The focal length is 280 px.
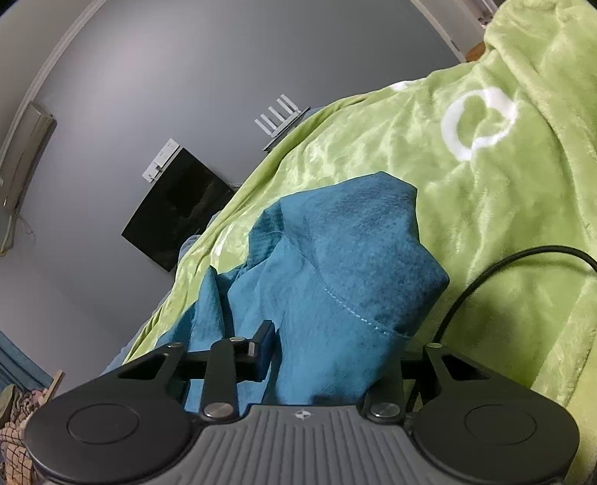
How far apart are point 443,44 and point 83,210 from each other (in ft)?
10.764

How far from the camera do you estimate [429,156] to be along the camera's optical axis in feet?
0.802

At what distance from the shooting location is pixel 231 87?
5.559ft

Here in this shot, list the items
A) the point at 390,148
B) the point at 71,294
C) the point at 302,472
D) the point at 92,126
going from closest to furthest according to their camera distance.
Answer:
the point at 302,472
the point at 390,148
the point at 92,126
the point at 71,294

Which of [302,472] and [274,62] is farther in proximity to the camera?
[274,62]

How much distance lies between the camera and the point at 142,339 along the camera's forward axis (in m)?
0.779

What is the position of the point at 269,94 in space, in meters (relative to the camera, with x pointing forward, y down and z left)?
(1.740, -1.019, 0.202)

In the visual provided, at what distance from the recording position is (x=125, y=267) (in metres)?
1.986

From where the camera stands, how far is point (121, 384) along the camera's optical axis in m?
0.057

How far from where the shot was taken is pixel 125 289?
2.040 metres

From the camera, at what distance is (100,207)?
1.817 metres

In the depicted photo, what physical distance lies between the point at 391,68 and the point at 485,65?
1912mm

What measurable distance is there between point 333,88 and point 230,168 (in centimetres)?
92.1

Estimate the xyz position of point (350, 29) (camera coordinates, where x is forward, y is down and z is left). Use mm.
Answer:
(1608, -1580, -375)

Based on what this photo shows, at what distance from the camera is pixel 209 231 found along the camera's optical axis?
2.499 feet

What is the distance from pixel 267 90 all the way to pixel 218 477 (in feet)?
6.645

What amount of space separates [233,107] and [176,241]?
39.97 inches

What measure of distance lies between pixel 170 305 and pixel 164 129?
5.019 feet

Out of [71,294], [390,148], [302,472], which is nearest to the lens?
[302,472]

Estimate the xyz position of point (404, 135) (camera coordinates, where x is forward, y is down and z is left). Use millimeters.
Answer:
(293, -126, -122)

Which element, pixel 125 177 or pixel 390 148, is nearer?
pixel 390 148

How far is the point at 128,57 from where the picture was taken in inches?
58.33

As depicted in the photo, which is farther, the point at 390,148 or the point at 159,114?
the point at 159,114
